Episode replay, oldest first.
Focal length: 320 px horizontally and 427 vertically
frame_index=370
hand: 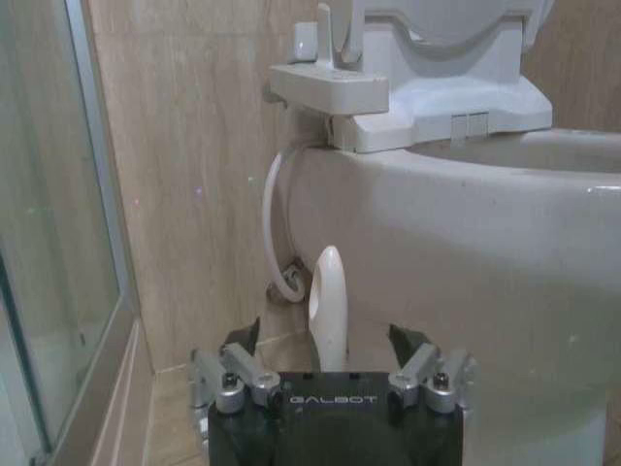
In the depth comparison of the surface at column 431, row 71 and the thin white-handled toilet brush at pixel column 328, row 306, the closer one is the thin white-handled toilet brush at pixel column 328, row 306.
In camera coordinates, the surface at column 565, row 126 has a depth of 806 mm.
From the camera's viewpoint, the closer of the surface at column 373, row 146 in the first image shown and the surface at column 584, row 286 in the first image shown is the surface at column 584, row 286 in the first image shown.
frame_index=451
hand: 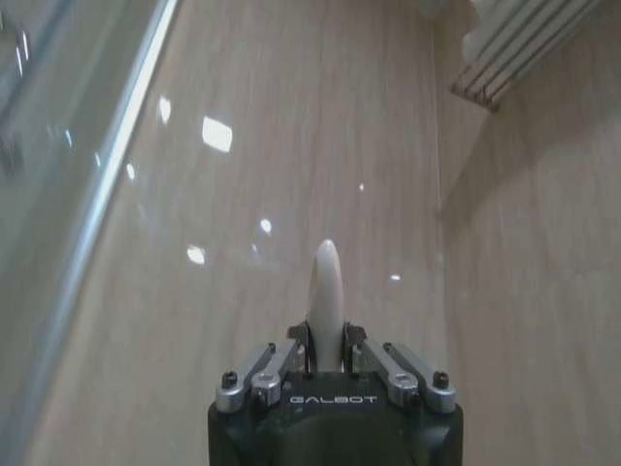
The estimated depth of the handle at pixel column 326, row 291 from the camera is 201 mm.
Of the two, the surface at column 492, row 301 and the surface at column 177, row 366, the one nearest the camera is the surface at column 177, row 366.
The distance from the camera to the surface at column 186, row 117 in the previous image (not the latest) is 702 mm.
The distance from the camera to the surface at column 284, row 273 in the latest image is 849 mm.
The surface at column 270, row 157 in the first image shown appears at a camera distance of 790 mm.
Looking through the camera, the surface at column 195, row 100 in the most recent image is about 888 mm away.
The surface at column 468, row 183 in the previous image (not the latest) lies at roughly 303 mm from the camera.
